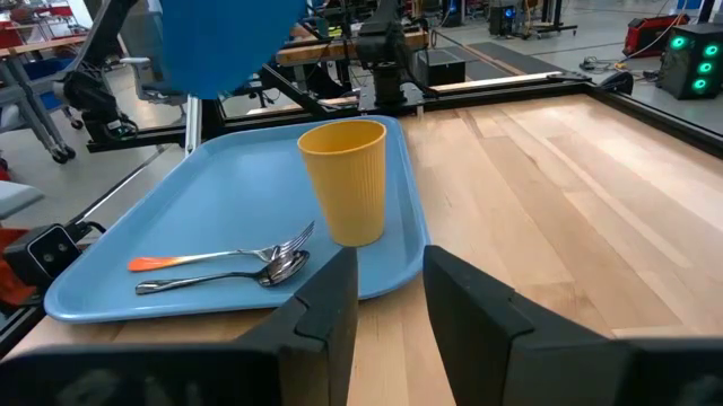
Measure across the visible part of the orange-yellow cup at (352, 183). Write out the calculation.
Real span ~ 6.6 cm
Opposite edges: (312, 183), (384, 183)
Span in pixels = 384 - 312 = 72 px
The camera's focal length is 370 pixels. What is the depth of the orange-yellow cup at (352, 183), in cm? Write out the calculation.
Distance from the camera = focal length * real span / span in pixels = 370 * 6.6 / 72 = 33.9 cm
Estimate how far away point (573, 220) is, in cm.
35.4
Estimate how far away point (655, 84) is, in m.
3.358
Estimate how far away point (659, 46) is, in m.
3.726
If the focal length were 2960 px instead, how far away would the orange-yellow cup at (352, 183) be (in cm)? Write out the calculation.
Distance from the camera = focal length * real span / span in pixels = 2960 * 6.6 / 72 = 271.3 cm
